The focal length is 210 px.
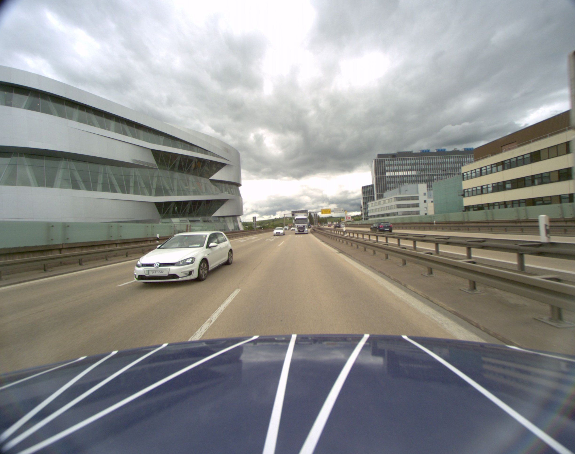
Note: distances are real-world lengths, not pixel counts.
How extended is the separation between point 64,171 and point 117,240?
157 ft

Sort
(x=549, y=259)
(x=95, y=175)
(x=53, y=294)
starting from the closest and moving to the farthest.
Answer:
(x=549, y=259)
(x=53, y=294)
(x=95, y=175)

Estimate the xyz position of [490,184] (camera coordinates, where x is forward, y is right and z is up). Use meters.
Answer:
(46.14, 45.17, 9.48)

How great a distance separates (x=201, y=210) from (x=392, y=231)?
65.5m

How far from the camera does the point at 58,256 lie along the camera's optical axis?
10.1 metres

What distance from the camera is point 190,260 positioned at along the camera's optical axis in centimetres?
606

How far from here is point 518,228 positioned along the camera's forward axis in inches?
650

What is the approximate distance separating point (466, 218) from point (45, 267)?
32811mm

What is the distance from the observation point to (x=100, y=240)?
12169 millimetres

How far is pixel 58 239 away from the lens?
10.2 m

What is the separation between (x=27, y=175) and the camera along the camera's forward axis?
134ft

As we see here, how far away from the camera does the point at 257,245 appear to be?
64.1 feet

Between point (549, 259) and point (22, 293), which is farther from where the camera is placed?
point (22, 293)

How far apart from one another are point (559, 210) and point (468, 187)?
151 ft

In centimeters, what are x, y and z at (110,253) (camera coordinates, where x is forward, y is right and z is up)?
(1131, -905, -136)

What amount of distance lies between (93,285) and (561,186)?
59046 mm

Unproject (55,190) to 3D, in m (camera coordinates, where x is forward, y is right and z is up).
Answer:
(42.84, -44.50, 7.09)

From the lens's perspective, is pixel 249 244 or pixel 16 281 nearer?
pixel 16 281

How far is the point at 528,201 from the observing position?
3917 cm

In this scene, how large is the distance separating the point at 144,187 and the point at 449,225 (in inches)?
2543

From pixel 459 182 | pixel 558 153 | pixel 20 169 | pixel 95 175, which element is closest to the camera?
pixel 558 153

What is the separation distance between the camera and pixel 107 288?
21.8 ft

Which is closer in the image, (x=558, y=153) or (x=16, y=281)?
(x=16, y=281)
